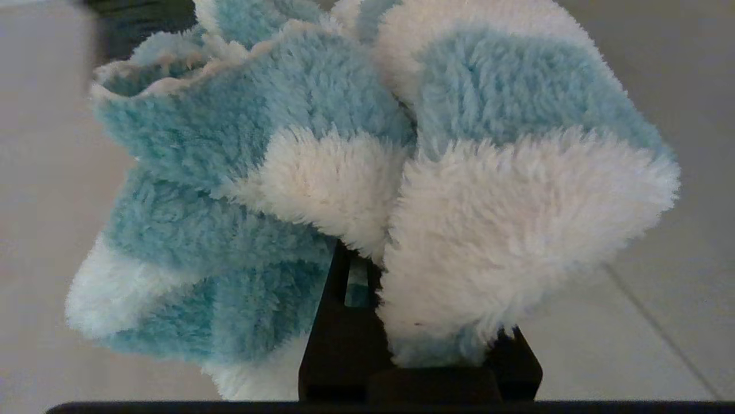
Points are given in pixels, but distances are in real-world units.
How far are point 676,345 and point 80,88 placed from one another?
0.49 m

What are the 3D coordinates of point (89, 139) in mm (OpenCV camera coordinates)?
(-230, -57, 300)

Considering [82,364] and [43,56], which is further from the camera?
[43,56]

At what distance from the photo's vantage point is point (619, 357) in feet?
0.66

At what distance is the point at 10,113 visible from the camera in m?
0.32

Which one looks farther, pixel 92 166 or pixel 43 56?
pixel 43 56

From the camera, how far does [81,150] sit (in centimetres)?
29.4

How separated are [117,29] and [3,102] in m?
0.12

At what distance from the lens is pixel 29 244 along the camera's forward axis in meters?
0.25

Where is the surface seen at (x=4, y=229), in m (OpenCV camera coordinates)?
(-0.252, 0.014, 0.252)

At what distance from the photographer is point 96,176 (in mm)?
278

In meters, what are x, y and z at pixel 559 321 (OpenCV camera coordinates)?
(0.109, 0.065, 0.212)

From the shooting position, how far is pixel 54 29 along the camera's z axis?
15.22 inches

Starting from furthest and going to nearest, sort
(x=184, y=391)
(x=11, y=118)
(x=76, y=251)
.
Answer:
(x=11, y=118), (x=76, y=251), (x=184, y=391)

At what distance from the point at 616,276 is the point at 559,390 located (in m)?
0.07

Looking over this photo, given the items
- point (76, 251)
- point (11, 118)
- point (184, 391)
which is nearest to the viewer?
point (184, 391)

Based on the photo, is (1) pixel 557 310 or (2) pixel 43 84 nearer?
(1) pixel 557 310

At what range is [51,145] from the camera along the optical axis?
0.972 feet

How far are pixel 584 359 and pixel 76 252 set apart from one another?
0.32m

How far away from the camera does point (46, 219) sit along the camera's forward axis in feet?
0.84

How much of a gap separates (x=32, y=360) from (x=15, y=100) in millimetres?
254

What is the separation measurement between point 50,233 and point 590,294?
13.97 inches

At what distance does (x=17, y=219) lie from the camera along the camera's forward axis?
0.26 metres
